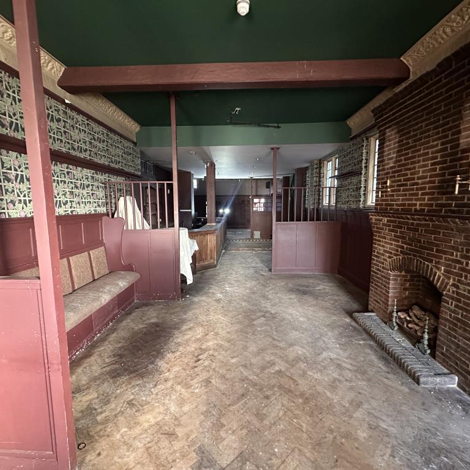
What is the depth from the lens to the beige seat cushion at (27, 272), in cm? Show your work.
Opposite edges: (12, 274), (39, 274)
Actual size parallel to the image plane ~ 26.8 cm
Size in pixels = 39 - 12 = 27 px
Focal length ~ 240 px
Distance = focal length * actual size / size in pixels = 240 * 26.8 / 27 = 238.2 cm
